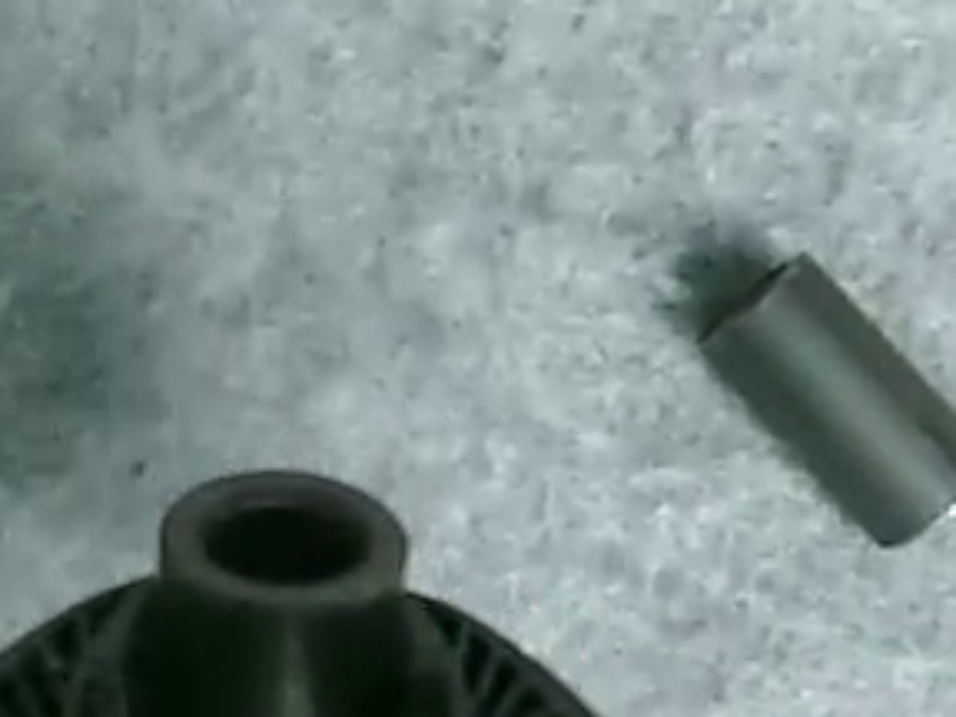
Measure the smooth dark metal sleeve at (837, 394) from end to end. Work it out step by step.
Real size ≈ 3.4 cm
Edges: (747, 297), (948, 513)
Size in pixels = sqrt((948 - 747)^2 + (513 - 297)^2) = 295 px
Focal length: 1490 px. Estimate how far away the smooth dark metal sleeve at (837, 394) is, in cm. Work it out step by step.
Distance = focal length * real size / size in pixels = 1490 * 3.4 / 295 = 17.2 cm
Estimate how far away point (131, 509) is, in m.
0.182
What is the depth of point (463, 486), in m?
0.186
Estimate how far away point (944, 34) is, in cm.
19.8
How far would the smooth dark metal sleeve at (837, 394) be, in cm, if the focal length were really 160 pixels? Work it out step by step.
Distance = focal length * real size / size in pixels = 160 * 3.4 / 295 = 1.8 cm
